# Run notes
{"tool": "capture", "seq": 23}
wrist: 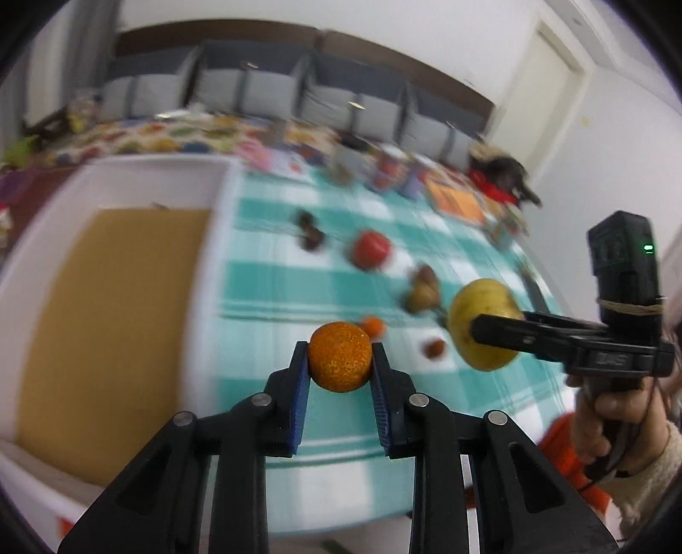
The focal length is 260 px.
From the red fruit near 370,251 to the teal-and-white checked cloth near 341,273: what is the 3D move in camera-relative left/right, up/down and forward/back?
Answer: Left: 4.4 cm, down: 3.3 cm, forward: 1.0 cm.
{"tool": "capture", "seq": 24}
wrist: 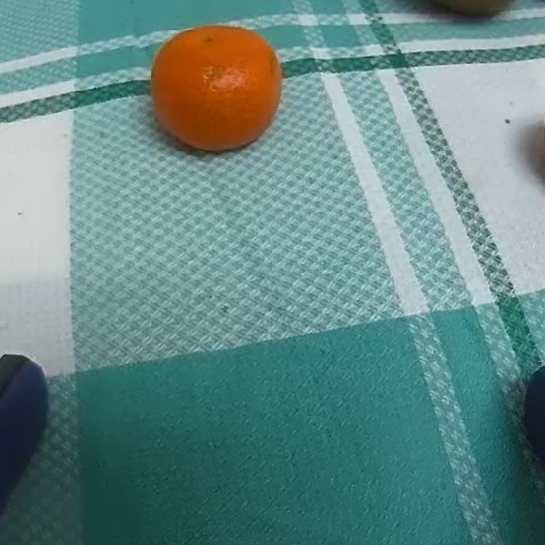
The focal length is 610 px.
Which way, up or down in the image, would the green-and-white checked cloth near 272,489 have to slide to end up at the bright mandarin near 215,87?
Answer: Up.
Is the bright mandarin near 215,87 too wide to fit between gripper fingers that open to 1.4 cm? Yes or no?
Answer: Yes.
